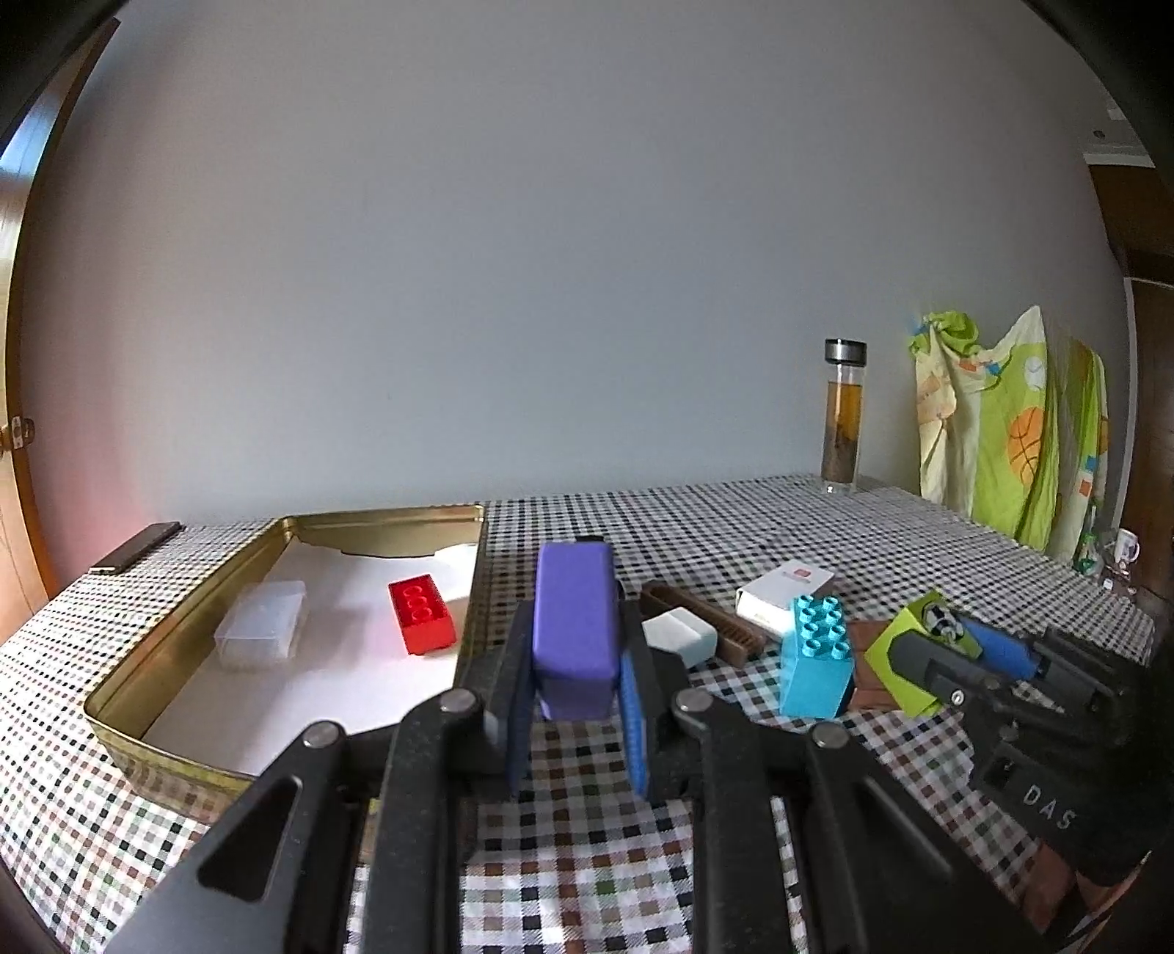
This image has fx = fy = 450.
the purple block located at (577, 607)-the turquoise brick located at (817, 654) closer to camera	The purple block
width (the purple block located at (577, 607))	2cm
